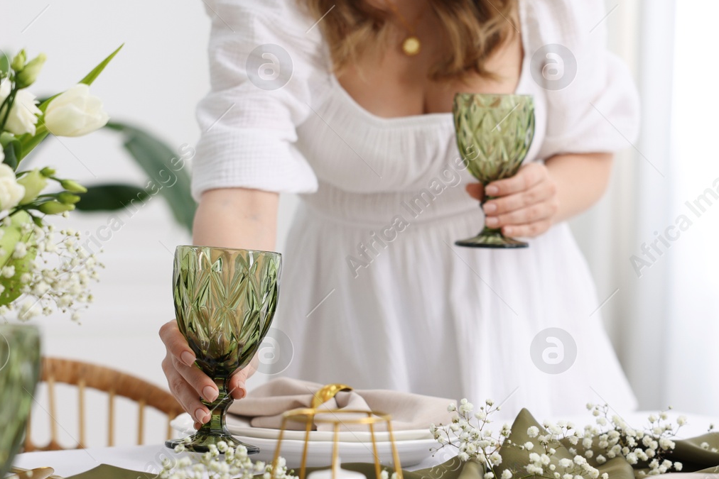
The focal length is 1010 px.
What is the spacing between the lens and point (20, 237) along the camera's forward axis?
2.48 ft

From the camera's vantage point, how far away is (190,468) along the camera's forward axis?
31.4 inches

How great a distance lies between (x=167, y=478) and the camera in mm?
836

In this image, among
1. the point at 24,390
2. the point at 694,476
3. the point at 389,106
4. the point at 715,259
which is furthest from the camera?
the point at 715,259

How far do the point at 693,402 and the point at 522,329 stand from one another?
1438 millimetres

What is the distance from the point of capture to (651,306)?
3.06m

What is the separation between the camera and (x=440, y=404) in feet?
3.35

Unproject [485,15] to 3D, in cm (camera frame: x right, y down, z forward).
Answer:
(21, -37, 163)

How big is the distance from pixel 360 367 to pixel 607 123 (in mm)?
592

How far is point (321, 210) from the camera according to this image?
1.74 metres

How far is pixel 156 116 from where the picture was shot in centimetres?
343

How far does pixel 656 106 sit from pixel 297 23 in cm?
183

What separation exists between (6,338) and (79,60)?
296 cm

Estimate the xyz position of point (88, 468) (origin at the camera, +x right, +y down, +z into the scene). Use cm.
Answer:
(-26, 22, 100)

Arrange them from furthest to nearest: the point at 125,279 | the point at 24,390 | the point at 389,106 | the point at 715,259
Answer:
the point at 125,279
the point at 715,259
the point at 389,106
the point at 24,390

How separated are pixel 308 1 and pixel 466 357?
1.98 feet

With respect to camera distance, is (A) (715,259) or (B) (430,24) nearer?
(B) (430,24)

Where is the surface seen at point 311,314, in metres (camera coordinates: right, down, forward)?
(-0.08, 0.13, 1.73)

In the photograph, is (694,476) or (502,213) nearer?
(694,476)

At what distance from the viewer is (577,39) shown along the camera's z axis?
1.64 meters

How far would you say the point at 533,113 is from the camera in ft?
4.27

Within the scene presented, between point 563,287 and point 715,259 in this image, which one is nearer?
point 563,287

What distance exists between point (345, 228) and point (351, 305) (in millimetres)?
132
